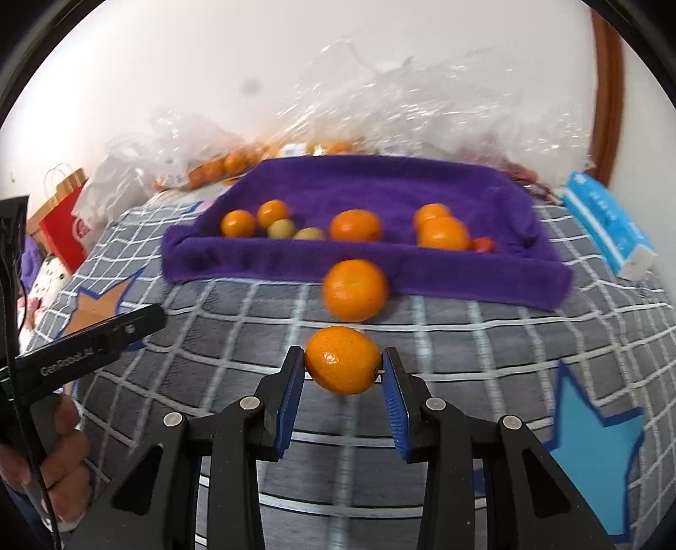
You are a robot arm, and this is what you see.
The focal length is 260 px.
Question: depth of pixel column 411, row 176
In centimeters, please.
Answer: About 31.1cm.

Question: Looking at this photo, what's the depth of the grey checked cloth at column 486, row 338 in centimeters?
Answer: About 15.4cm.

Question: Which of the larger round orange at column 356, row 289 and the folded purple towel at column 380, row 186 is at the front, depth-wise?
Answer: The larger round orange.

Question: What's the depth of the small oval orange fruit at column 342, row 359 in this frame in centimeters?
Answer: About 10.2cm.

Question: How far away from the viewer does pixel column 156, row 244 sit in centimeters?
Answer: About 26.6cm.

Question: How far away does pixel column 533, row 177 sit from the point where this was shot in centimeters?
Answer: About 30.1cm.

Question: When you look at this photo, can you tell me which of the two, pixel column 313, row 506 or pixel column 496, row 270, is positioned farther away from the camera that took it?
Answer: Pixel column 496, row 270.

